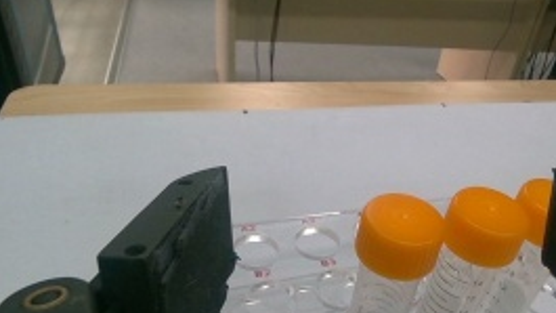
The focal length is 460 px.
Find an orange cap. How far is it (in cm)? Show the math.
Position in the image: (399, 238)
Opposite edges: (360, 227), (440, 246)
Span in pixels = √((440 - 360)² + (246 - 227)²) = 82 px
Physical span ≈ 1.9 cm
Distance from the camera = focal length × physical span / span in pixels = 460 × 1.9 / 82 = 10.7 cm
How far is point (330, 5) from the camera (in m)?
1.516
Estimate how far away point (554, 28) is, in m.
1.753
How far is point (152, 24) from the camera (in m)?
2.525
